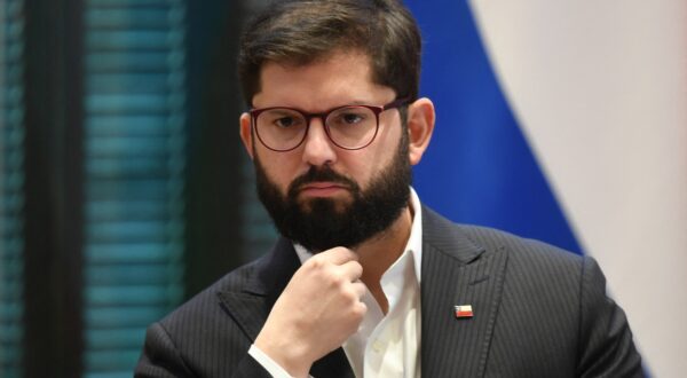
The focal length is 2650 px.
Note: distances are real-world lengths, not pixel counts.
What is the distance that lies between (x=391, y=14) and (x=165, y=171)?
3224 mm

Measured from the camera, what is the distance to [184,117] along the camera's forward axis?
27.4 ft

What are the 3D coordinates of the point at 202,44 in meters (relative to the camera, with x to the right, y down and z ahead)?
(-0.44, -0.45, 8.30)

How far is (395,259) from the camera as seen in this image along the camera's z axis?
548 cm

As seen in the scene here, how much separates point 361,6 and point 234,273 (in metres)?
0.65

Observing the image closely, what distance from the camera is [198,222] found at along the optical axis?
832cm

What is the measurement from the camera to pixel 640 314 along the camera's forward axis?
236 inches

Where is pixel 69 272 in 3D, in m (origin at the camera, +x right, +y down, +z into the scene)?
(-0.86, 0.26, 8.34)

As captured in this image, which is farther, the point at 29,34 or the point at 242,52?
the point at 29,34

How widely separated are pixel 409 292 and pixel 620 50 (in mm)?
943

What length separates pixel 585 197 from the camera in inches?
239

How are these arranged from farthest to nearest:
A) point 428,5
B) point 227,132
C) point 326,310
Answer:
point 227,132 > point 428,5 > point 326,310

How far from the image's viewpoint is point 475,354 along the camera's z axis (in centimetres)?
511

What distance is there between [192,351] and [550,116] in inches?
49.7

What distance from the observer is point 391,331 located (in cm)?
525

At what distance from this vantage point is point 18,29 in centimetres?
830

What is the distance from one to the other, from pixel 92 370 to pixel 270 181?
11.3ft

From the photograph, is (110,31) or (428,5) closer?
(428,5)

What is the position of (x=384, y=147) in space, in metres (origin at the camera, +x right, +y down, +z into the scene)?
(0.08, -0.08, 5.12)

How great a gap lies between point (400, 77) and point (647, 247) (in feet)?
3.33

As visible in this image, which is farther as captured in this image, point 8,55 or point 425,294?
point 8,55

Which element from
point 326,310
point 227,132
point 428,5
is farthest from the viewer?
point 227,132

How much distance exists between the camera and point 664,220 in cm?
598
